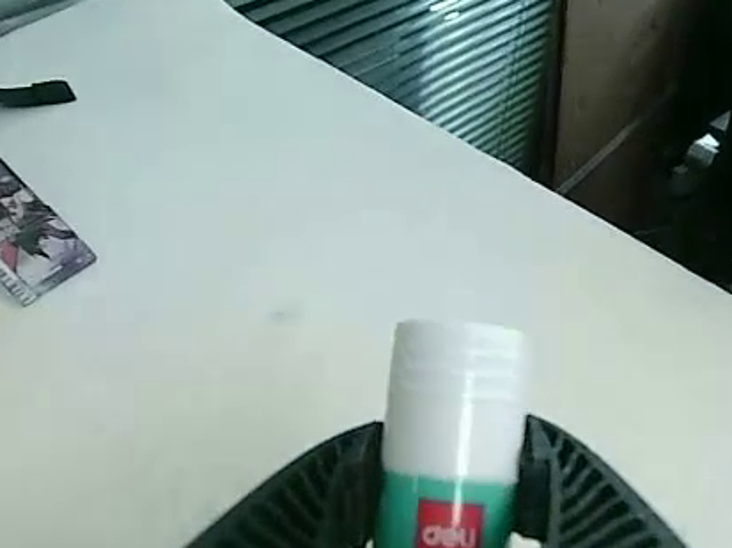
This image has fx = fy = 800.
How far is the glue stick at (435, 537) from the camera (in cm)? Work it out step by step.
Actual span ≈ 2.1 cm
Endpoints: (375, 531), (507, 545)
Apparent span = √((507 − 375)² + (545 − 531)²) = 133 px
Distance = focal length × actual span / apparent span = 800 × 2.1 / 133 = 12.6 cm
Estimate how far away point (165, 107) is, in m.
0.554
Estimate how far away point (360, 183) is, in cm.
52.8
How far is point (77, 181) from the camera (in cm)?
49.3
